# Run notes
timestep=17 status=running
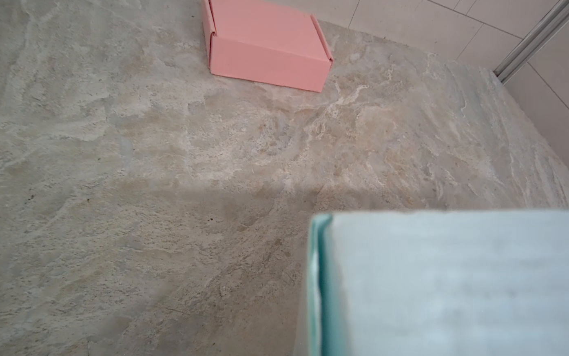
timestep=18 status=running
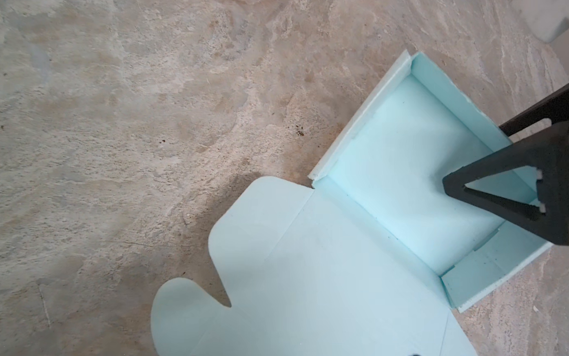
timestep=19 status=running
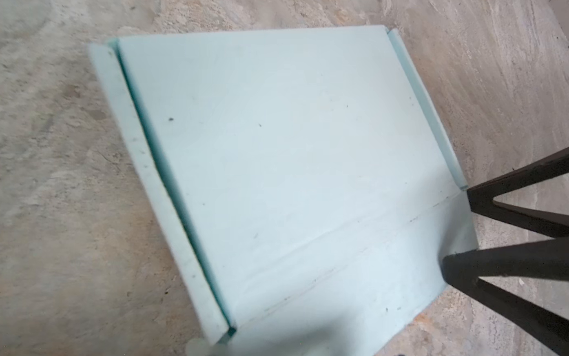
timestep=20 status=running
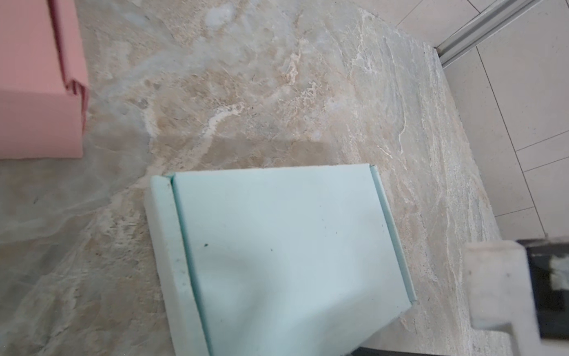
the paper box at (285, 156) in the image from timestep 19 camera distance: 4.6 inches
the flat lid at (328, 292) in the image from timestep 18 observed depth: 7.3 inches
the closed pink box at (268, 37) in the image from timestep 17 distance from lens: 13.9 inches
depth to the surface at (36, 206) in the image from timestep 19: 4.5 inches
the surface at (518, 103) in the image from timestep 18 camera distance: 16.1 inches
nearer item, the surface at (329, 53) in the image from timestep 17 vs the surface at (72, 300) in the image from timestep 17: The surface at (72, 300) in the image from timestep 17
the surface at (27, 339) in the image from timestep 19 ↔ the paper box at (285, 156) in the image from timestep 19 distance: 4.4 inches
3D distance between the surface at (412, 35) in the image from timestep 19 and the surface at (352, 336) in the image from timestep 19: 10.1 inches
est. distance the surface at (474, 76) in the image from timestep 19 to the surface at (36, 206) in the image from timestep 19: 14.1 inches
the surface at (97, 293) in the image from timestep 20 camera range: 4.9 inches
